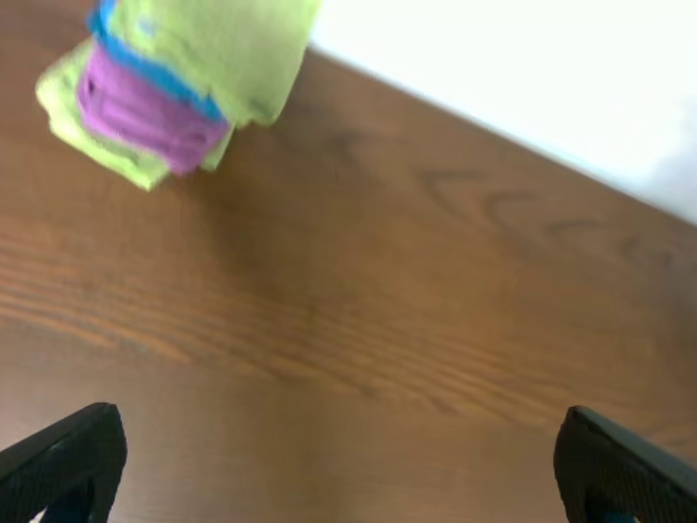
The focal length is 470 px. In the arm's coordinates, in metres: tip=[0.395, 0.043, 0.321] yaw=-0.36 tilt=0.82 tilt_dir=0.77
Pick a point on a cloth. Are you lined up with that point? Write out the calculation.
Cloth: pixel (231, 42)
Going straight down, the gripper lands at: (166, 400)
Error right in the image ≈ 0.008 m
Error up in the image ≈ 0.250 m
Image right, in the arm's axes = (cos(yaw), sin(yaw)) = (cos(-0.36), sin(-0.36)) = (0.936, -0.352)
Image up, in the arm's axes = (-sin(yaw), cos(yaw)) = (0.352, 0.936)
Move = error right * image right + error up * image up = 0.008 * (0.936, -0.352) + 0.250 * (0.352, 0.936) = (0.095, 0.231) m
Target = tip + move = (0.395, 0.043) + (0.095, 0.231) = (0.490, 0.274) m
Length of the move = sqrt(0.095^2 + 0.231^2) = 0.250 m
Lined up (within 0.02 m)? 0.250 >= 0.02, so no
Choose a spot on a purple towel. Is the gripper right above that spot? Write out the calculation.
Purple towel: pixel (131, 114)
Going straight down, the gripper lands at: (166, 400)
Error right in the image ≈ -0.054 m
Error up in the image ≈ 0.216 m
Image right, in the arm's axes = (cos(yaw), sin(yaw)) = (cos(-0.36), sin(-0.36)) = (0.936, -0.352)
Image up, in the arm's axes = (-sin(yaw), cos(yaw)) = (0.352, 0.936)
Move = error right * image right + error up * image up = -0.054 * (0.936, -0.352) + 0.216 * (0.352, 0.936) = (0.025, 0.221) m
Target = tip + move = (0.395, 0.043) + (0.025, 0.221) = (0.420, 0.264) m
Length of the move = sqrt(0.025^2 + 0.221^2) = 0.222 m
Lined up (within 0.02 m)? 0.222 >= 0.02, so no
